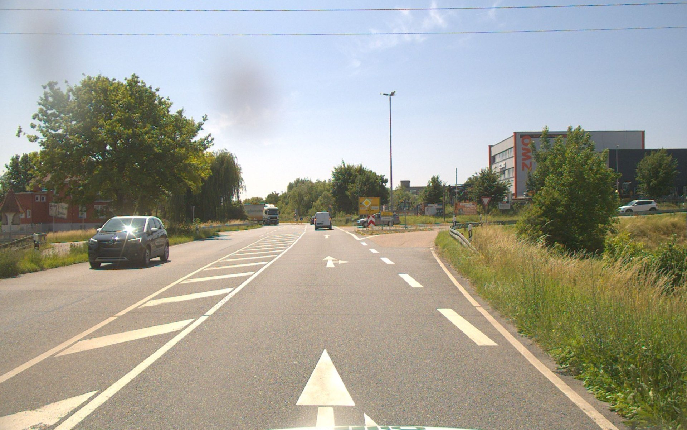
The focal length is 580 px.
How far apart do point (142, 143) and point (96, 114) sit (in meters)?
4.16

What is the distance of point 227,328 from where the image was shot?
8.00 m

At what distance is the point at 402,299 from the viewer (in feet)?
35.1

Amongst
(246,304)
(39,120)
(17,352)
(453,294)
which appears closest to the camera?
(17,352)

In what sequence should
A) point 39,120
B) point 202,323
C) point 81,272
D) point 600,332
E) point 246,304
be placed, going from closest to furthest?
point 600,332, point 202,323, point 246,304, point 81,272, point 39,120

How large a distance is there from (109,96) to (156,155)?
5.06 meters

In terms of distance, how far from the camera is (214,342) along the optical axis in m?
7.14

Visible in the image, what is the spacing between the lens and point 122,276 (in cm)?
1502

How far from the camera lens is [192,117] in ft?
167

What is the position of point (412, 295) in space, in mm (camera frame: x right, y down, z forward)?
(1254, 1579, 11417)

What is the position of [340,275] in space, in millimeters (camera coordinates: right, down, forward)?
(-220, 1564, 14776)

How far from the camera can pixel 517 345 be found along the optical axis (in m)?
6.95

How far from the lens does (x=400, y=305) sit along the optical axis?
32.5 feet

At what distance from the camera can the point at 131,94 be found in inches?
1696

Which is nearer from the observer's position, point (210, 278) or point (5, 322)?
point (5, 322)

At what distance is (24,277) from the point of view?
49.8 ft

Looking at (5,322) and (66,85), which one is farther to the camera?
(66,85)

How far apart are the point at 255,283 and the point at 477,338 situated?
709 centimetres

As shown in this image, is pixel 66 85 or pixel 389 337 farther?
pixel 66 85

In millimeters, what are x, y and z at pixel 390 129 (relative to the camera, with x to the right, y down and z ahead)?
(4264, -8058, 59749)

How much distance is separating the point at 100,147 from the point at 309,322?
36494 millimetres

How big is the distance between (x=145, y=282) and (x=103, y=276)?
7.79ft

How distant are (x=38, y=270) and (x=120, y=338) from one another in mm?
11117
